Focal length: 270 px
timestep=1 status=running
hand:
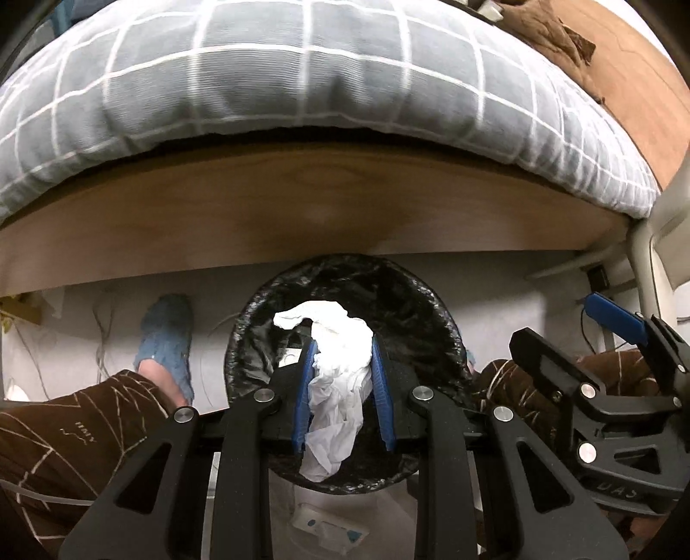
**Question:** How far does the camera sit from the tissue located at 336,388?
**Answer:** Around 97 millimeters.

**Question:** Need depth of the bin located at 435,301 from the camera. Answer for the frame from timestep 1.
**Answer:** Around 317 millimeters.

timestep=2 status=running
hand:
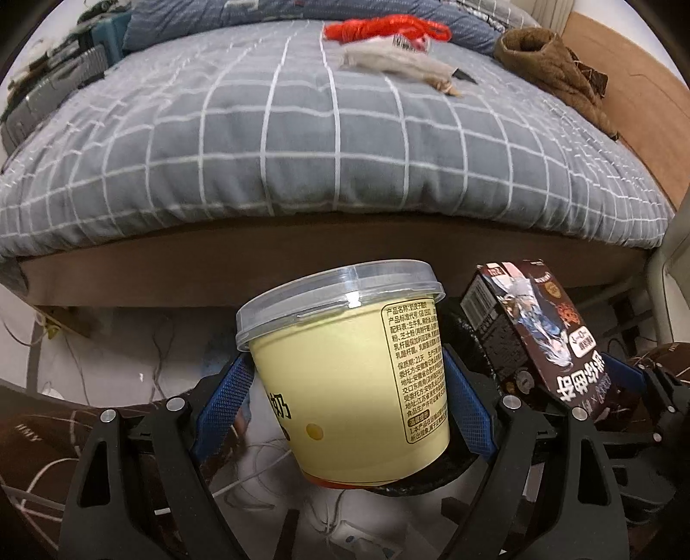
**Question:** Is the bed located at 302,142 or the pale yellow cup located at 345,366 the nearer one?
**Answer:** The pale yellow cup.

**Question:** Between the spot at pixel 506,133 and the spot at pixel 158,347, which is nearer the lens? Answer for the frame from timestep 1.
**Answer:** The spot at pixel 506,133.

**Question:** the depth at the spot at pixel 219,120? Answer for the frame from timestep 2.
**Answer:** Around 145 millimeters.

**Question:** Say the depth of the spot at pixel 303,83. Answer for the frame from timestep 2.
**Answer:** Around 163 millimeters.

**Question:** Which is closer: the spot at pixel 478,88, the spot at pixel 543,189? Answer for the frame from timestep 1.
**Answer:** The spot at pixel 478,88.

